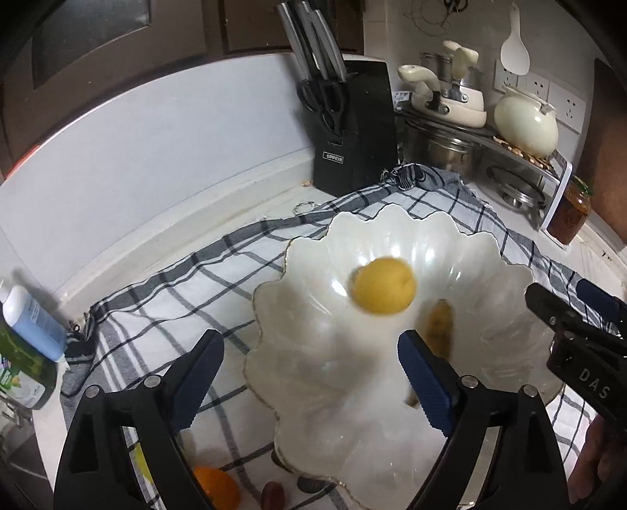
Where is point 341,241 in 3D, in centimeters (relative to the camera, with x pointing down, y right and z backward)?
(-2.6, 3.2, -24.7)

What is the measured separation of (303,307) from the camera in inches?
8.64

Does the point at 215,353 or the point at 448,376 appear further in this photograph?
the point at 215,353

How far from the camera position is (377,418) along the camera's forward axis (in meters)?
0.17

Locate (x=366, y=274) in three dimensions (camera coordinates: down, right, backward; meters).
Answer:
(0.007, 0.050, -0.212)

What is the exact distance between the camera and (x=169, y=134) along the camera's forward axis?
242 millimetres

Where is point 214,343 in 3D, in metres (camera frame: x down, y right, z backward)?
(0.033, -0.041, -0.095)

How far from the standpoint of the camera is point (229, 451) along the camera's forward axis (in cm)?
15.5

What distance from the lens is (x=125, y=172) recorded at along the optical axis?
22.6 centimetres

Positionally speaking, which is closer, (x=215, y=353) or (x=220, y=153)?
(x=215, y=353)

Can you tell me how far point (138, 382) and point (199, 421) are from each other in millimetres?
93

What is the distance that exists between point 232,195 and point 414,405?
1.190 feet

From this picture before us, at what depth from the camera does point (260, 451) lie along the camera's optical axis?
156mm

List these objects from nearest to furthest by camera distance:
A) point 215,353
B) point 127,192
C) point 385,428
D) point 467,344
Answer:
point 215,353, point 385,428, point 467,344, point 127,192

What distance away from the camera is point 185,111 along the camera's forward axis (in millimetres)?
238

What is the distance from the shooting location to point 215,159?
31.3cm

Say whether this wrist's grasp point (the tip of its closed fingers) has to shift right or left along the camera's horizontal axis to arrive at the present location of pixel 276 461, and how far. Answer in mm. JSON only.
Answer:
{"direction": "left", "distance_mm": 27}

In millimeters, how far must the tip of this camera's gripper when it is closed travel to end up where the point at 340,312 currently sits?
111

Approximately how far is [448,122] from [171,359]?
58.5 cm

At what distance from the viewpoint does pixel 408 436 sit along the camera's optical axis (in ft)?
0.49

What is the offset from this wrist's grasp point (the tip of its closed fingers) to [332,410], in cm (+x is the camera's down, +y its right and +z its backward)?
(8.1, 1.8, -3.9)

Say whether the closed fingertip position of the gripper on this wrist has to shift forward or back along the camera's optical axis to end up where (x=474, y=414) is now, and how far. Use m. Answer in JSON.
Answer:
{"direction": "back", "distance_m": 0.081}

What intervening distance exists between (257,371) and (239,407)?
0.240ft

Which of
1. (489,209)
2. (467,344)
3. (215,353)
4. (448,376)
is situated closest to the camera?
(448,376)

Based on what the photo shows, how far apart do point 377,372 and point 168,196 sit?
13.44 inches

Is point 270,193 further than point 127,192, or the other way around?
point 270,193

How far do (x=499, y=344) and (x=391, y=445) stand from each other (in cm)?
15.1
